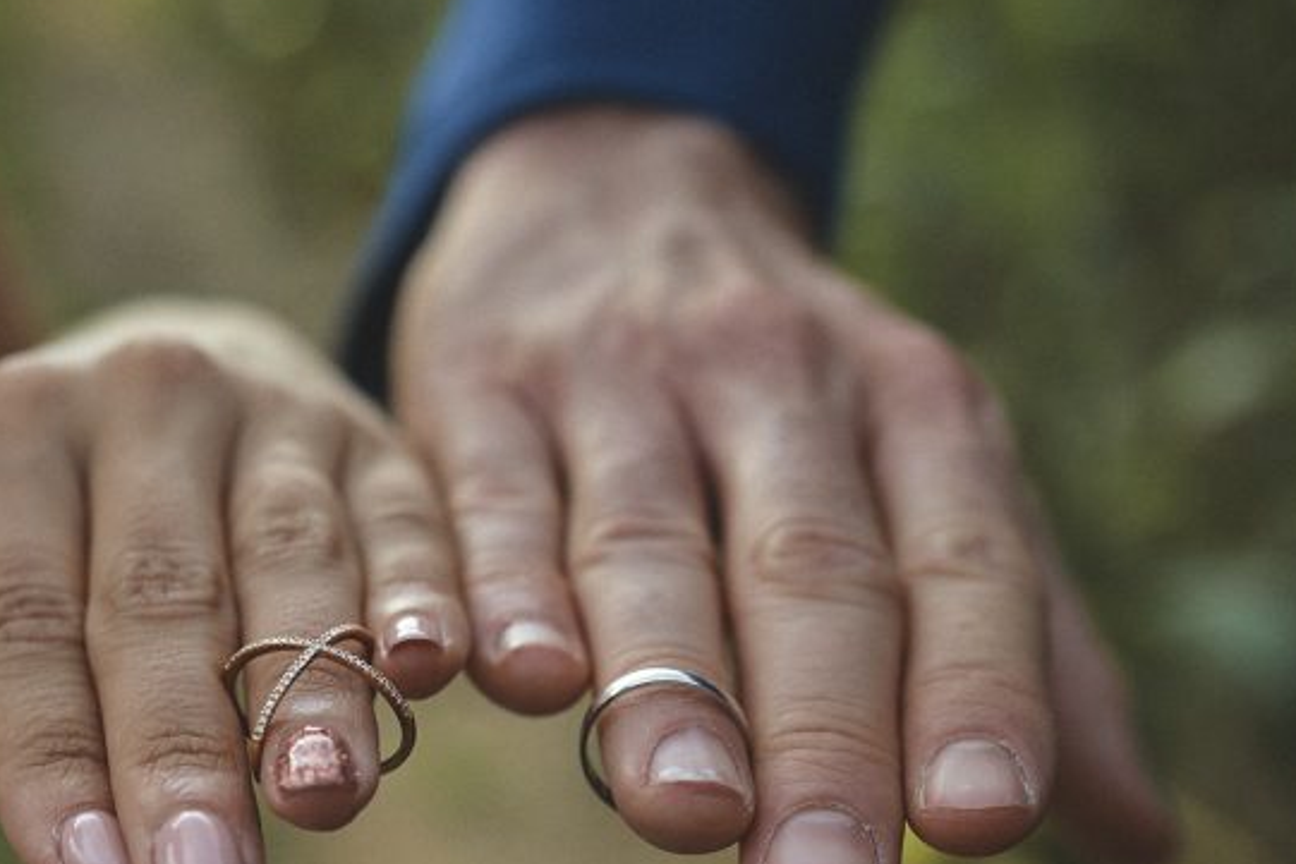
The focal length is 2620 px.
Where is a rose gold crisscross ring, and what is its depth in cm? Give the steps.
Pixel: (300, 666)
Edges: (221, 668), (406, 697)
Size in pixels = √((406 - 221)² + (697 - 668)²) = 187 px
Real size ≈ 2.2 cm
Distance from the camera = focal length × real size / size in pixels = 2620 × 2.2 / 187 = 30.8 cm
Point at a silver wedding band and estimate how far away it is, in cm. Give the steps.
Pixel: (638, 685)
Edges: (580, 743), (712, 680)
Size in pixels = √((712 - 580)² + (743 - 680)²) = 146 px
Real size ≈ 1.7 cm
Distance from the camera = focal length × real size / size in pixels = 2620 × 1.7 / 146 = 30.5 cm
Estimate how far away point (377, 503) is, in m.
0.340
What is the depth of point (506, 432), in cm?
35.7
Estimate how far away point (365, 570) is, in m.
0.330
